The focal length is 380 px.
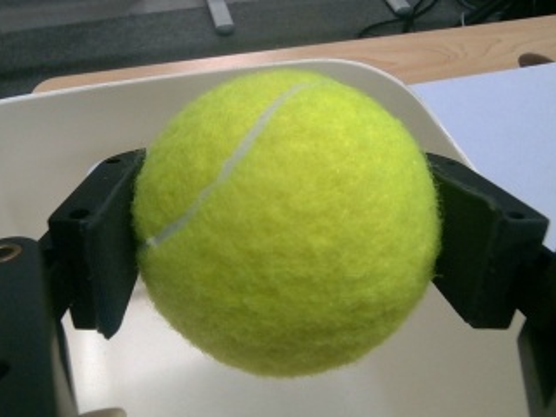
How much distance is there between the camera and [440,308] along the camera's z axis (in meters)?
0.171

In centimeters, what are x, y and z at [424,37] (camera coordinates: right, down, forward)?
(17.5, -20.5, 46.2)

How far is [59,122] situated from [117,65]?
1.380 metres

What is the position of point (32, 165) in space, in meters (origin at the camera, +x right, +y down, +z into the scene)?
(-0.097, -0.017, 0.142)

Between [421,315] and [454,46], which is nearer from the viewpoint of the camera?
[421,315]

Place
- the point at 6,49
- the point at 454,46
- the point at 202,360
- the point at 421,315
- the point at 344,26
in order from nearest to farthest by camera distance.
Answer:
the point at 421,315
the point at 202,360
the point at 454,46
the point at 6,49
the point at 344,26

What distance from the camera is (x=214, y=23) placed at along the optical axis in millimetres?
1468

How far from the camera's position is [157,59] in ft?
4.457

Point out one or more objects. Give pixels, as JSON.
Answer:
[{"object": "ball", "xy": [287, 223]}]

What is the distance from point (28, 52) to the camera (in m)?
1.299

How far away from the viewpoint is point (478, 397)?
15.4 centimetres

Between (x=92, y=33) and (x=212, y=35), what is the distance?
45.8cm

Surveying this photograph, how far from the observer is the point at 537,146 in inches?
14.08

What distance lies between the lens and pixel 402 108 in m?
0.149

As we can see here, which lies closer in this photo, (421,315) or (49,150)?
(49,150)

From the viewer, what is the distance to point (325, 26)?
1.603 m

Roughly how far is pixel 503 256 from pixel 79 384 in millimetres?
212
